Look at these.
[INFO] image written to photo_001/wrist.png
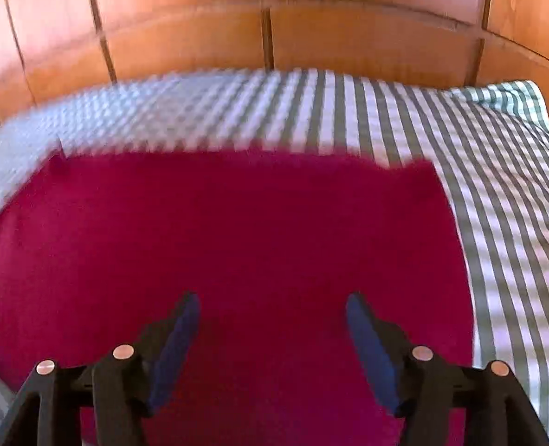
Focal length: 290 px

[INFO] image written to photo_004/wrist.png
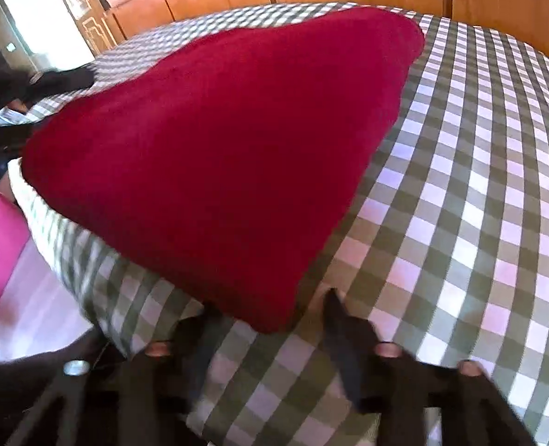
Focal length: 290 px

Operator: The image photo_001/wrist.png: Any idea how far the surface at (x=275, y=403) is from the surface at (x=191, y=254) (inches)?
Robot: about 4.2 inches
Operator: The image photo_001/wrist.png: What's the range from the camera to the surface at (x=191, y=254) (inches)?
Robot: about 7.2 inches
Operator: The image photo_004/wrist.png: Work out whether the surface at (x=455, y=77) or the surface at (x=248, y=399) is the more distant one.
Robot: the surface at (x=455, y=77)
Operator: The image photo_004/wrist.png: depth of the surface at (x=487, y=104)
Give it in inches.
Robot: about 6.3 inches
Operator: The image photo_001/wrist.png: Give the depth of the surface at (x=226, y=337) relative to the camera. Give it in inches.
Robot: about 5.7 inches
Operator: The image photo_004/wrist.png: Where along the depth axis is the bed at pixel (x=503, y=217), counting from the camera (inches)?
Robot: about 4.4 inches
